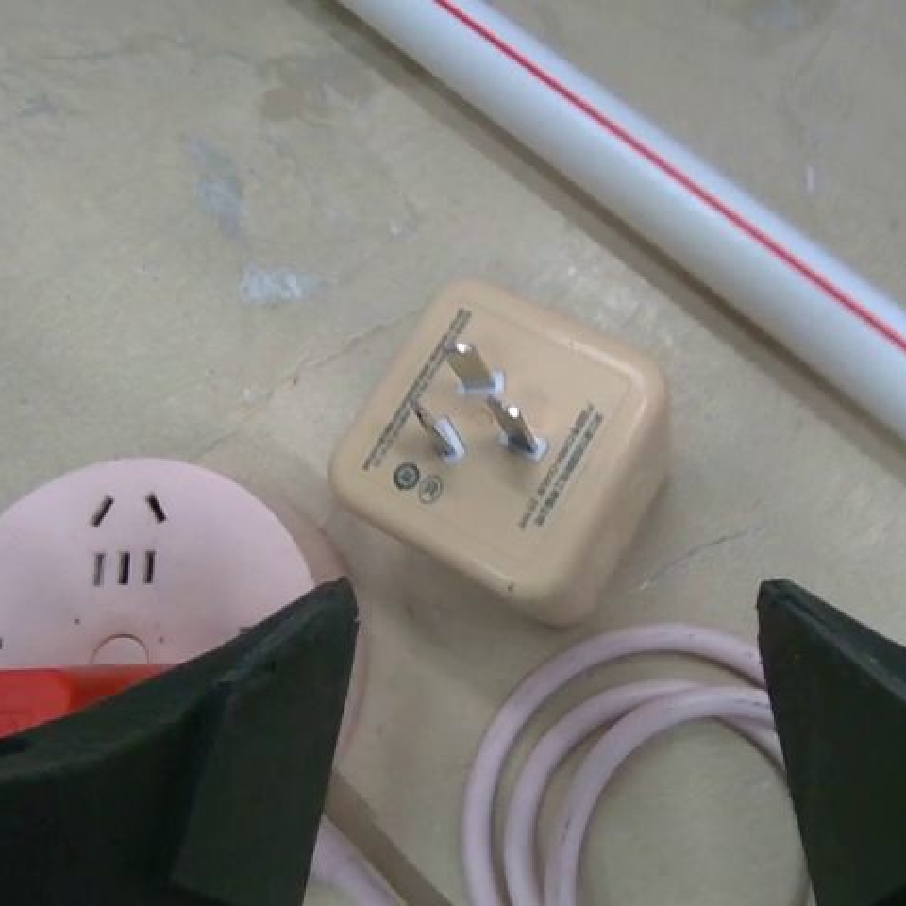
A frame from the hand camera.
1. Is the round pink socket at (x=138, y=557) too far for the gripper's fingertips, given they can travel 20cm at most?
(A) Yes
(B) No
(B)
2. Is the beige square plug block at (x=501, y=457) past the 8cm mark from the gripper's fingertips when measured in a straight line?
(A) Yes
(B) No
(B)
